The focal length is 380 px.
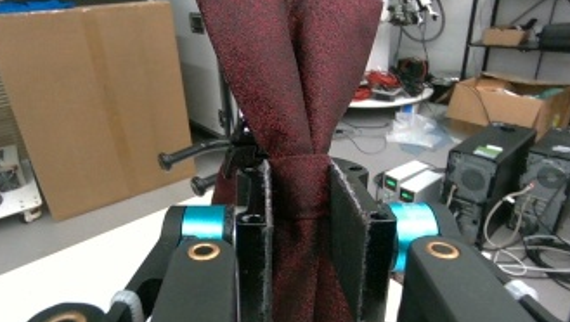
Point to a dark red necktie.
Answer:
(300, 66)

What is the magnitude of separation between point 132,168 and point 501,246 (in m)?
1.64

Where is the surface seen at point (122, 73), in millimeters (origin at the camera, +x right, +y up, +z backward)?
(-738, 396, -1673)

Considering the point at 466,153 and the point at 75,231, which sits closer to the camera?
the point at 466,153

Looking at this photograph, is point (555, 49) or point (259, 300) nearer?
point (259, 300)

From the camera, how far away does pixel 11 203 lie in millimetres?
1653

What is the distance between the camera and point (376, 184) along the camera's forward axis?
70.23 inches

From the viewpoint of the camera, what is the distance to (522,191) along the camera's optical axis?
4.632 feet

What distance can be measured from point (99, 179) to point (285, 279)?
1874mm

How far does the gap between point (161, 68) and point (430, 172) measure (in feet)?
4.30

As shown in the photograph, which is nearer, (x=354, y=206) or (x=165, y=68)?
(x=354, y=206)

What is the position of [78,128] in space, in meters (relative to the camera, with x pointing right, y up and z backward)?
(-0.922, 0.143, -1.628)

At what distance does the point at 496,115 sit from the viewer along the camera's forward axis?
2.19m

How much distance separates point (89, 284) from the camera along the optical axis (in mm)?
404

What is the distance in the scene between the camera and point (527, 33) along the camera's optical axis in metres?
2.49

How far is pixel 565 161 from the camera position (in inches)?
52.60

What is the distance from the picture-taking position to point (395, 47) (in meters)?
3.24

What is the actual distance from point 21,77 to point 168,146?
710 mm
